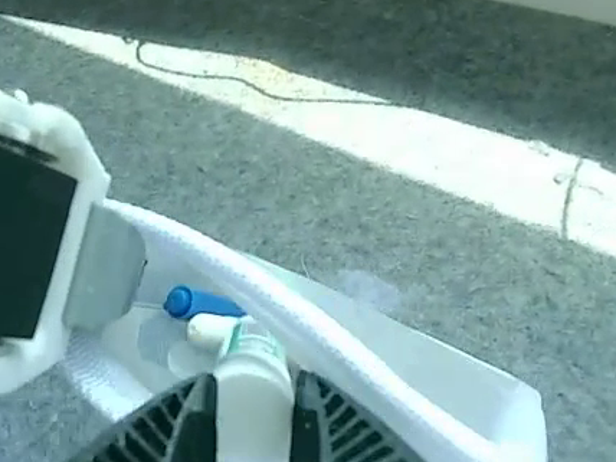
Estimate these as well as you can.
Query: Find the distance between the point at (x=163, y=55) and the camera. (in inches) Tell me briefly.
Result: The point at (x=163, y=55) has a depth from the camera of 18.5 in.
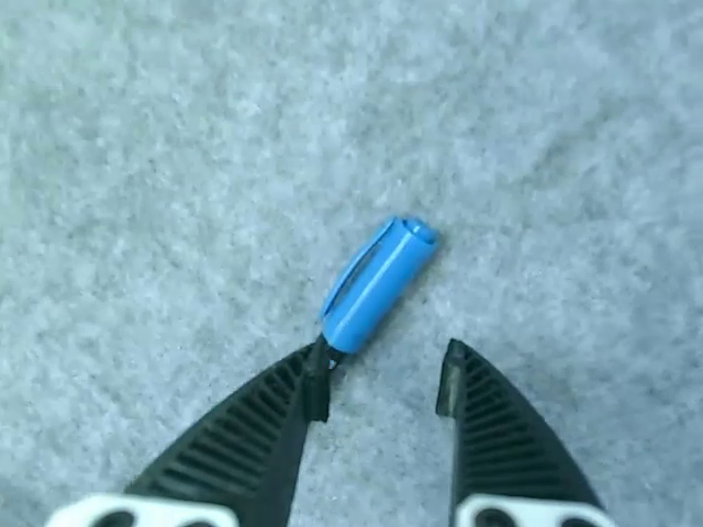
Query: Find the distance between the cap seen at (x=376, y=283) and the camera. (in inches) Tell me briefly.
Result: The cap seen at (x=376, y=283) has a depth from the camera of 5.1 in.
